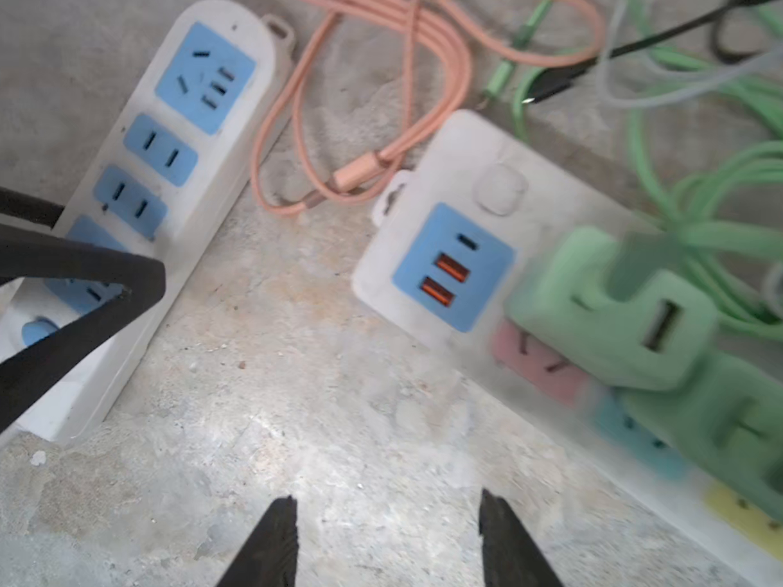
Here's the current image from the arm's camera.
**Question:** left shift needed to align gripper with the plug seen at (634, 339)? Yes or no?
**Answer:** no

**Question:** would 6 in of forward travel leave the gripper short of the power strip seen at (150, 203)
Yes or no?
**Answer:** no

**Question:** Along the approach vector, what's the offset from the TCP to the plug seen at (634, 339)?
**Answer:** about 1.3 in

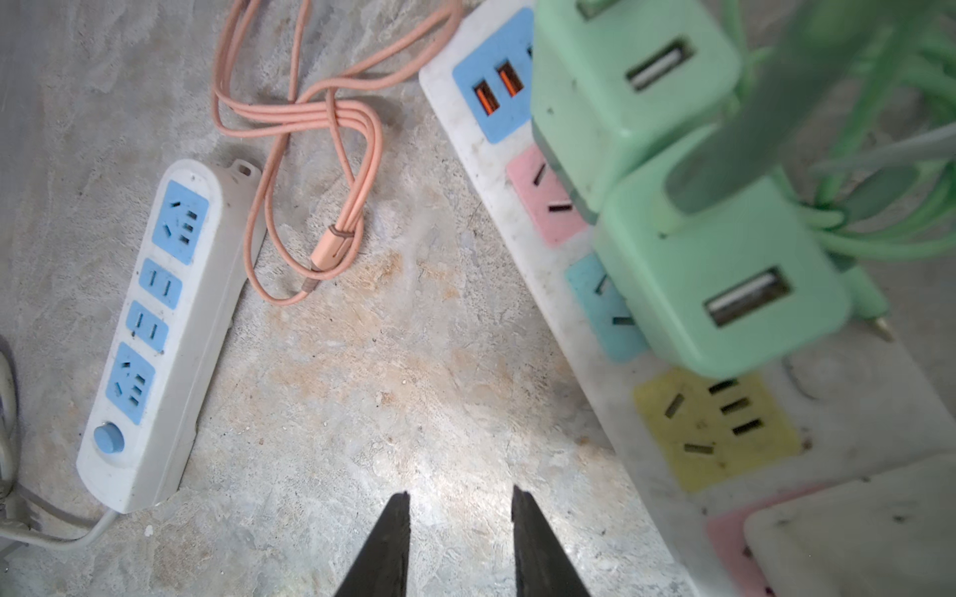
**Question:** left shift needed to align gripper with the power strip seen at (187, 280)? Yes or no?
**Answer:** yes

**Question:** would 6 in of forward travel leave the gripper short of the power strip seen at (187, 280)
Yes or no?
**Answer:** no

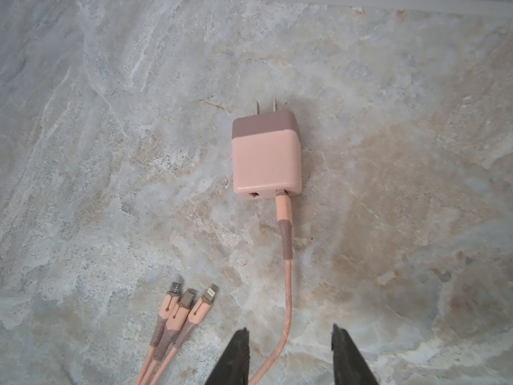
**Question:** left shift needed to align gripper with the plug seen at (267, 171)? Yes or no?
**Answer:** yes

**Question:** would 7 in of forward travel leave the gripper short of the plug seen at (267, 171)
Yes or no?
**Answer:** no

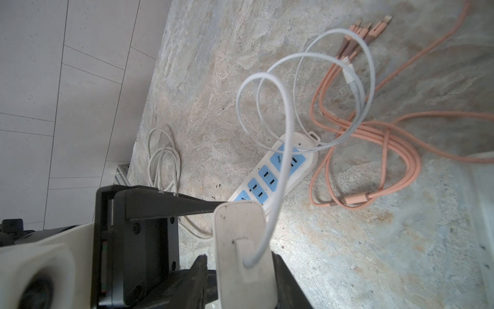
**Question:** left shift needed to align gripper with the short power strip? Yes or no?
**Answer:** no

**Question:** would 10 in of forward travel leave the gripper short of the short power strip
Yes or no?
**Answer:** no

